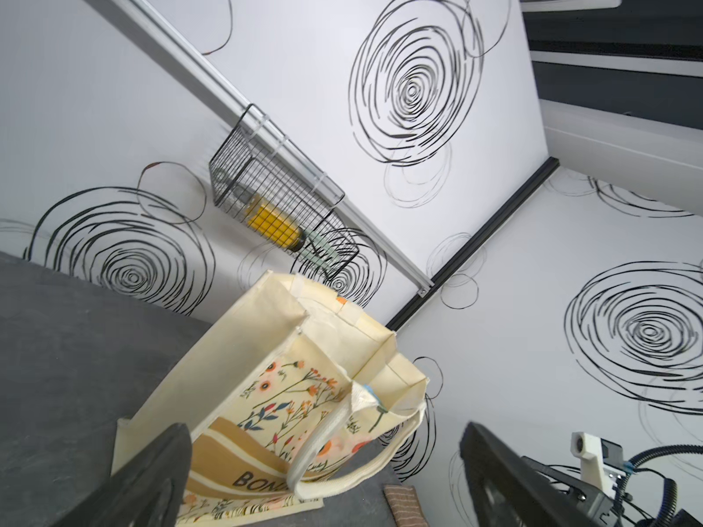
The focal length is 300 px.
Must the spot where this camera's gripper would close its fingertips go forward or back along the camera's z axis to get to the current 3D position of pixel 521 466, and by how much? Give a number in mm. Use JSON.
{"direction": "back", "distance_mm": 19}

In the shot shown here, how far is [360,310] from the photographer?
55.1 cm

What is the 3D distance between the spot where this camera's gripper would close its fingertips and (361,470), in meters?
0.322

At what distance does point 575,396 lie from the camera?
0.724m

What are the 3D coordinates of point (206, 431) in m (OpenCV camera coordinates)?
(-0.147, 0.160, 0.285)

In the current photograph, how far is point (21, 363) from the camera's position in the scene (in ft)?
1.129

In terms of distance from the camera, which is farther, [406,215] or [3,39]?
[406,215]

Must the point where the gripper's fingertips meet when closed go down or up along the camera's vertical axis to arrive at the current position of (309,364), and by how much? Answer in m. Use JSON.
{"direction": "down", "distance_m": 0.043}

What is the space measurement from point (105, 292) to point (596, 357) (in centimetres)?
106.5

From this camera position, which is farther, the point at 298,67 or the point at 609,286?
the point at 609,286

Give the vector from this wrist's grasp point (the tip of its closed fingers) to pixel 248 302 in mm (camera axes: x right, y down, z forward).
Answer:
(-115, -8, 245)

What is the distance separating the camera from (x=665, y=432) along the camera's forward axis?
24.71 inches

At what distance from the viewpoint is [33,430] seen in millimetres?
310

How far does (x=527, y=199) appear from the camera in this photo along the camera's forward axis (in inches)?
38.71

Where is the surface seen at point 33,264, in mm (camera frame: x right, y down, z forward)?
(-534, 2, 450)

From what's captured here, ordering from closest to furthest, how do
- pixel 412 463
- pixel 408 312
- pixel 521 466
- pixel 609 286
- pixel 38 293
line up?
pixel 521 466 < pixel 38 293 < pixel 609 286 < pixel 412 463 < pixel 408 312

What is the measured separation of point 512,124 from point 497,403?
2.273 ft

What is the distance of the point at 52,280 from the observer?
1.495ft

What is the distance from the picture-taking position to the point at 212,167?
0.483 m

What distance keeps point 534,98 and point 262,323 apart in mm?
875

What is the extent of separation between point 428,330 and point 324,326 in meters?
0.565

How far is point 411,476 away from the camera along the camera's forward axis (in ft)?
2.797

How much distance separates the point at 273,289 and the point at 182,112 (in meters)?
0.369

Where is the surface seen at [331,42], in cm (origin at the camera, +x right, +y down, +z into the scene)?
(-3.9, -36.8, 52.7)

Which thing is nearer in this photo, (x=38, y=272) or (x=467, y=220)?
(x=38, y=272)

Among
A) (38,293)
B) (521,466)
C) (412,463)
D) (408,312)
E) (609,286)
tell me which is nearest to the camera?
(521,466)

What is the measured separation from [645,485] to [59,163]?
3.907 ft
